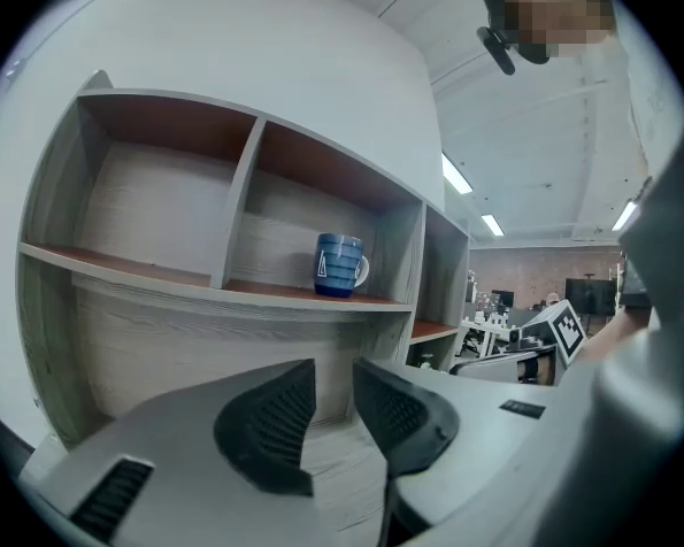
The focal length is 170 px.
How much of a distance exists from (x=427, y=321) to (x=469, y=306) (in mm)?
2237

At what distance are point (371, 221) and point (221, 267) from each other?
347 mm

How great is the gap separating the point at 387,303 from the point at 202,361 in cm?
34.3

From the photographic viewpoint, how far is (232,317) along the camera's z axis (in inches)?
10.40

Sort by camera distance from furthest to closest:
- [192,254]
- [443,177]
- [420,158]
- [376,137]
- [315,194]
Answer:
[443,177] → [420,158] → [376,137] → [315,194] → [192,254]

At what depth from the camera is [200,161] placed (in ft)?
0.70

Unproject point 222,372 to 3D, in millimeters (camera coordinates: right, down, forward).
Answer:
(-220, 187, 258)

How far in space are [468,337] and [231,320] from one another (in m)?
3.88

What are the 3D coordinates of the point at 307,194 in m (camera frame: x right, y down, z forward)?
(-0.068, -0.157, 0.322)

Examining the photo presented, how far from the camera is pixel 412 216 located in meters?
0.33

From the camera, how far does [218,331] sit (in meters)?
0.26

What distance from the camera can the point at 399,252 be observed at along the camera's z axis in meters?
0.35

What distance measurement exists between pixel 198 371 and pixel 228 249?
25.7cm

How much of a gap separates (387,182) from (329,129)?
9.27 inches

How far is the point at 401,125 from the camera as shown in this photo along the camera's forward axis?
48.0 cm

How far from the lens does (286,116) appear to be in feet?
0.95

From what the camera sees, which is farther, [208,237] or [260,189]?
[260,189]

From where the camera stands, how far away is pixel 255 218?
0.28 m

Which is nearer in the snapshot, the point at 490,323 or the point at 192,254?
the point at 192,254

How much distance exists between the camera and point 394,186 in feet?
0.92

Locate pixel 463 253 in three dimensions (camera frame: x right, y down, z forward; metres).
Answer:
(0.364, -0.058, 0.455)

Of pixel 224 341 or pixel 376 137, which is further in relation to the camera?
pixel 376 137

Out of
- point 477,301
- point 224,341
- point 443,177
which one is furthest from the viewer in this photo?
point 477,301
